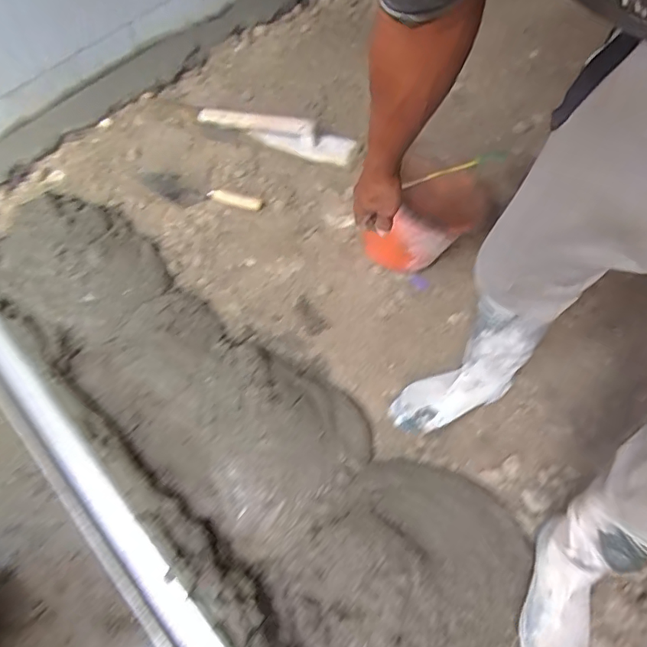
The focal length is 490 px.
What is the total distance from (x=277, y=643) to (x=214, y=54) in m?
1.594

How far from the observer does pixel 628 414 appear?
1.040 metres

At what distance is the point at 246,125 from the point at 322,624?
1.238 metres

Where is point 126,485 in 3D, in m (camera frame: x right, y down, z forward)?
(-0.345, 0.283, 0.844)

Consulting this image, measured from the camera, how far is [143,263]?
114.9 cm

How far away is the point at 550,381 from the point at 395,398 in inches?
13.62

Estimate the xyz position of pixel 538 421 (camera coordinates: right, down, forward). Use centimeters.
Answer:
(43.9, 20.1, 102.3)

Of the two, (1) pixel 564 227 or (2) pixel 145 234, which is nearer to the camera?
(1) pixel 564 227

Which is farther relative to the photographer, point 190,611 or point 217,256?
point 217,256

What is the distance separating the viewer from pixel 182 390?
0.960 metres

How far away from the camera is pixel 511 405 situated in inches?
41.15

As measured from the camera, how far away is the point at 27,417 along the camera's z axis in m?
0.917

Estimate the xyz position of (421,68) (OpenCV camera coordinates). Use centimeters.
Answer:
(9.3, -24.3, 48.5)

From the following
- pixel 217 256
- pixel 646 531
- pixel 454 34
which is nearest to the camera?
pixel 454 34

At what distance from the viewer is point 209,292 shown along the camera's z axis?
1152 millimetres

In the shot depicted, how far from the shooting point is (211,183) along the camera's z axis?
52.04 inches

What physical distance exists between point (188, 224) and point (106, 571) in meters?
0.818

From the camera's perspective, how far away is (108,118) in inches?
55.00

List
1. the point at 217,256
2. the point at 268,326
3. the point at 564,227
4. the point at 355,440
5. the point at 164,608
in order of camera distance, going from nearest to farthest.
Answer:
1. the point at 564,227
2. the point at 164,608
3. the point at 355,440
4. the point at 268,326
5. the point at 217,256

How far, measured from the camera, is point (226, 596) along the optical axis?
77.8 centimetres

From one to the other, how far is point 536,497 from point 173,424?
27.54 inches

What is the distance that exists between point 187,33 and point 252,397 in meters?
1.263
